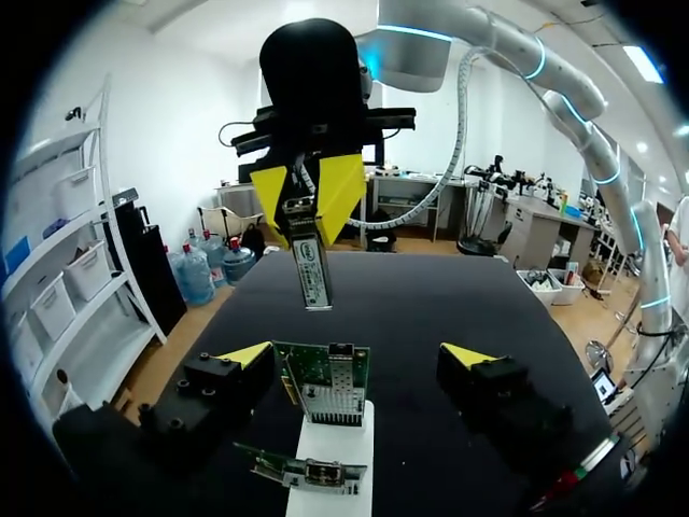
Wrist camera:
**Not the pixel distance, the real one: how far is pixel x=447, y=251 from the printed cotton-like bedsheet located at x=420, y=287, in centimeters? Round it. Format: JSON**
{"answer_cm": null}

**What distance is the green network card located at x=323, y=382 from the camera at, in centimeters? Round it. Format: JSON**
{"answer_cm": 15}

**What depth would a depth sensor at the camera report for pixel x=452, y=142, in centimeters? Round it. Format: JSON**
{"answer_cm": 239}

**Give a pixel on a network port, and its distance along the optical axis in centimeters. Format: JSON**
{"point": [343, 351], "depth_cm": 13}

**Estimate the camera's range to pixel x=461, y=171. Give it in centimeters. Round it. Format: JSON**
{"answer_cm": 250}

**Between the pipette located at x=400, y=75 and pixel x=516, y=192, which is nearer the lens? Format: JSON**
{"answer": null}

